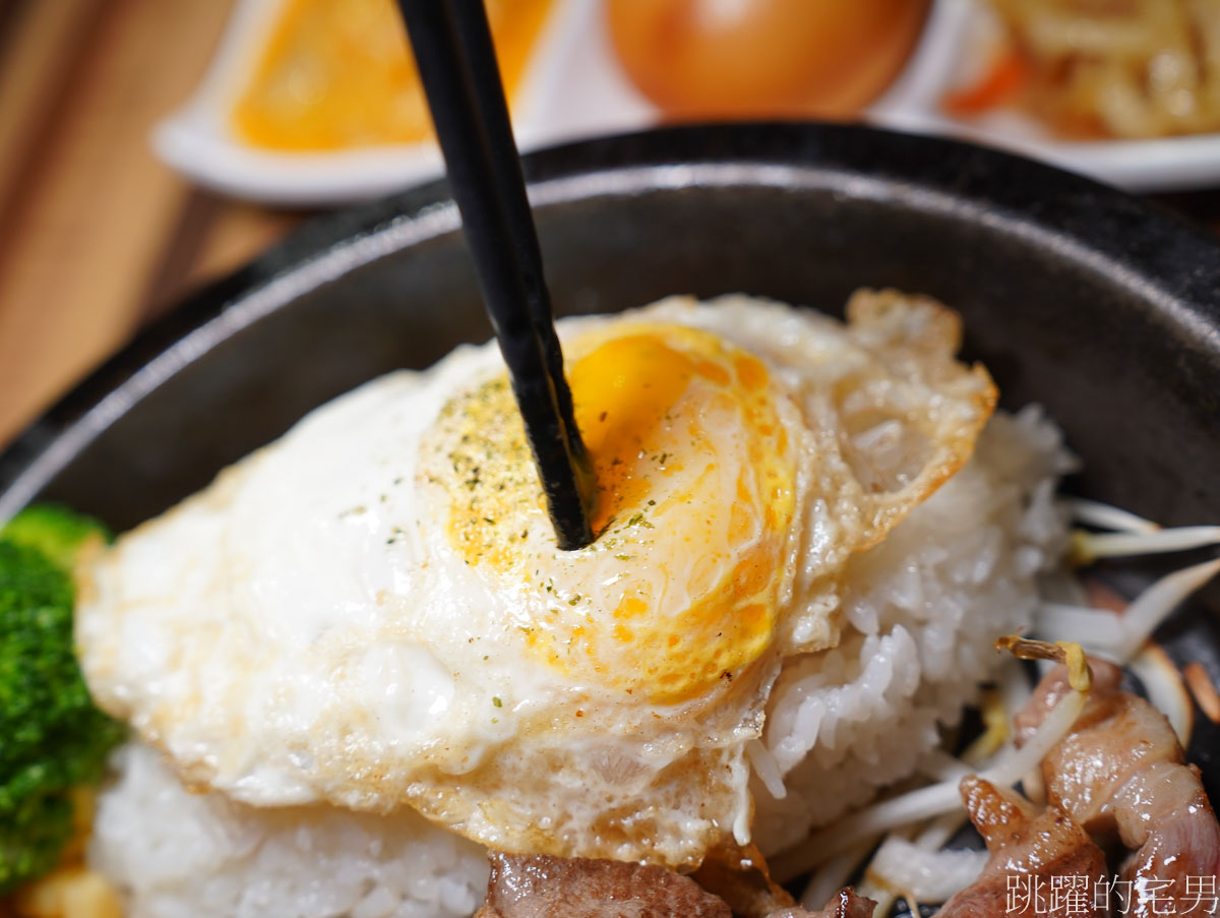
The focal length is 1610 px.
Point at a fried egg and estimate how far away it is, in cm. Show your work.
Position in the image: (524, 636)
Opposite edges: (121, 717), (992, 402)
Span in the image = sqrt((992 - 121)**2 + (717 - 402)**2) = 926 px
Physical span ~ 10.6 cm
Depth = focal length * physical span / span in the image = 1610 * 10.6 / 926 = 18.4 cm
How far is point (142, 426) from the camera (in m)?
0.232
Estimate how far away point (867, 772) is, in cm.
19.7
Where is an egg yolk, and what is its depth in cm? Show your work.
Position in the image: (646, 510)
Opposite edges: (616, 327), (657, 700)
Span in the image = sqrt((657 - 616)**2 + (700 - 327)**2) = 375 px
Physical span ~ 4.2 cm
Depth = focal length * physical span / span in the image = 1610 * 4.2 / 375 = 18.0 cm
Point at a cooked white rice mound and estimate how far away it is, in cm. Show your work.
Position in the image: (915, 630)
Opposite edges: (761, 846), (1057, 429)
Span in the image = sqrt((1057 - 761)**2 + (846 - 429)**2) = 511 px
Physical span ~ 6.2 cm
Depth = focal length * physical span / span in the image = 1610 * 6.2 / 511 = 19.5 cm
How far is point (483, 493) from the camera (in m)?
0.185
